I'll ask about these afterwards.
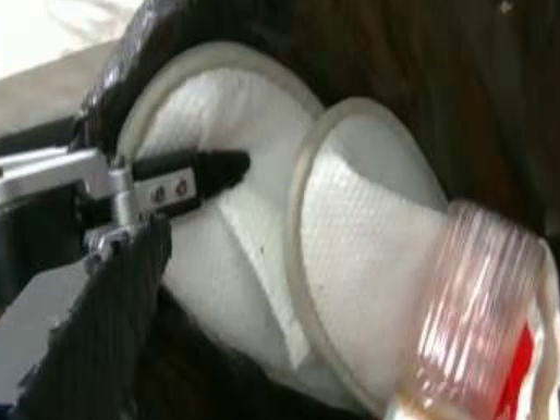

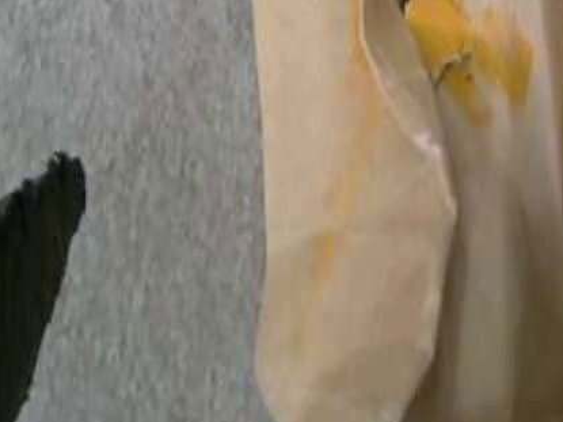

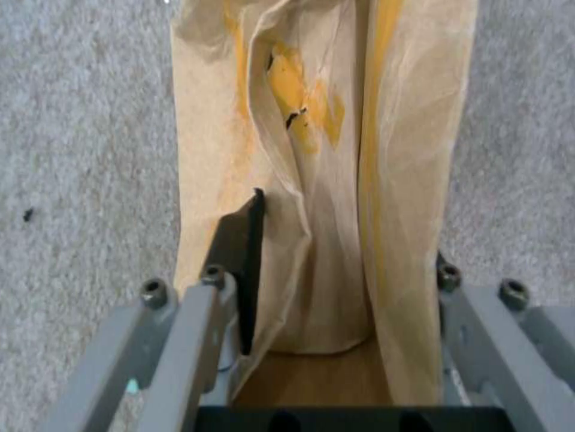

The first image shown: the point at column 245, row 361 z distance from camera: 27.6 cm.
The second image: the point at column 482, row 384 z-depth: 17.5 cm.
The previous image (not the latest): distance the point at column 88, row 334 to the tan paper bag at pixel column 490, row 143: 12.7 cm.
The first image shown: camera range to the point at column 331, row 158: 25.0 cm.
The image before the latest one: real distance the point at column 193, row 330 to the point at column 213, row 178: 3.4 cm.
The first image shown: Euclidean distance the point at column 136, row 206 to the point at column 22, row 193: 4.1 cm.
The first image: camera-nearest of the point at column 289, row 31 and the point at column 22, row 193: The point at column 22, row 193.
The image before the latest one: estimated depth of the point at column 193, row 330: 19.8 cm.
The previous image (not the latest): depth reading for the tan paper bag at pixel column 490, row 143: 17.7 cm.
